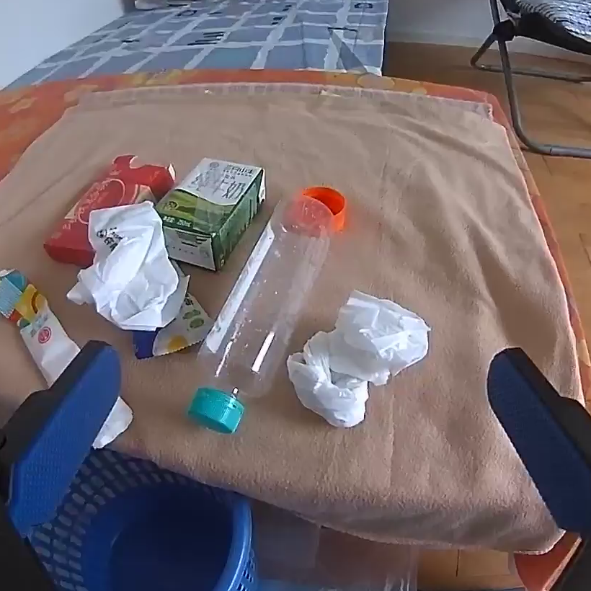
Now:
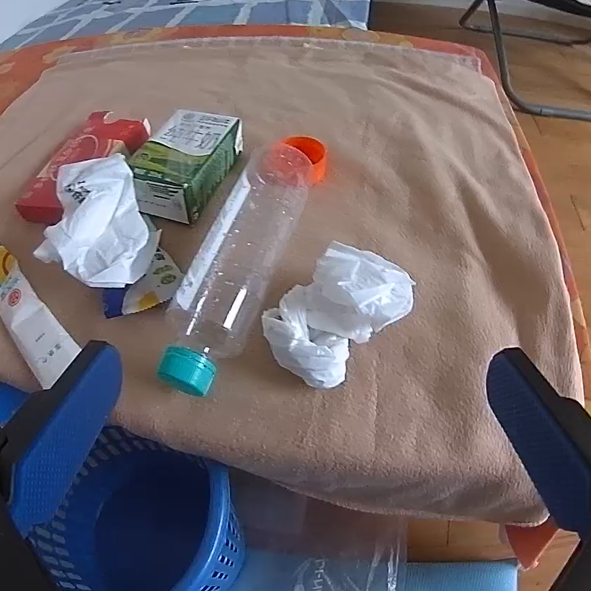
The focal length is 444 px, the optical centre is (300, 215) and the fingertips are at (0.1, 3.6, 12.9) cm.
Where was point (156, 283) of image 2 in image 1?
[186, 327]
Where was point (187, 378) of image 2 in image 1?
[217, 417]
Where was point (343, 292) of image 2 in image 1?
[364, 339]
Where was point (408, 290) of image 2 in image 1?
[423, 336]
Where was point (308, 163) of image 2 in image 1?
[329, 214]
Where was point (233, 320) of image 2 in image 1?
[261, 363]
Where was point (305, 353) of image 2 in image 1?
[328, 395]
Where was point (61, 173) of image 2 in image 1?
[92, 218]
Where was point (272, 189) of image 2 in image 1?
[296, 240]
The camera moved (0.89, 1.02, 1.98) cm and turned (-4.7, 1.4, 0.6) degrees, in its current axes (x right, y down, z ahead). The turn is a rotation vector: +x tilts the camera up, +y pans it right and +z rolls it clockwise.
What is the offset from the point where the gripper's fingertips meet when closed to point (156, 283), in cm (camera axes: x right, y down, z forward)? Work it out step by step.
Match in image 1: (186, 327)
Lens distortion: too large to triangulate
Estimated depth: about 29.6 cm
Right of the camera: about -10.0 cm
Down from the camera: about 4.8 cm
From the fingertips = (right, down, depth) - fingertips = (-10.0, 4.8, 29.6) - (0.1, 3.6, 12.9) = (-10.1, 1.2, 16.7) cm
Is that point where the fingertips would close? no
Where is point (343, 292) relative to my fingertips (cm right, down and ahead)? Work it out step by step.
Match in image 1: (364, 339)
Lens distortion: too large to triangulate
Estimated depth: about 25.4 cm
Right of the camera = (x - centre x) * depth / focal length = (343 - 300) * 25.4 / 444 = 2.5 cm
Down from the camera = (y - centre y) * depth / focal length = (292 - 215) * 25.4 / 444 = 4.4 cm
From the fingertips = (right, down, depth) - fingertips = (2.5, 4.4, 25.4) - (0.1, 3.6, 12.9) = (2.4, 0.8, 12.5) cm
Is that point where the fingertips would close? no
